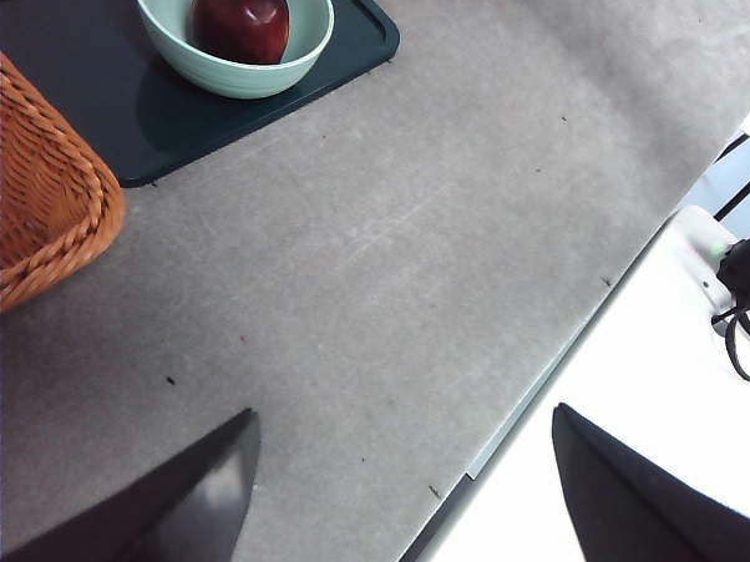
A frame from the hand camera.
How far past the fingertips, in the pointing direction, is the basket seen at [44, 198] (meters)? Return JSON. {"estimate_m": 0.179}
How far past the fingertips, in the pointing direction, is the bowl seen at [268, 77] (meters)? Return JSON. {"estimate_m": 0.263}
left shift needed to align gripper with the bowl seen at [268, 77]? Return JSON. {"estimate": true}
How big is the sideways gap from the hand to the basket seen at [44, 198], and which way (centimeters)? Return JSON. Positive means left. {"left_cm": 18.4}
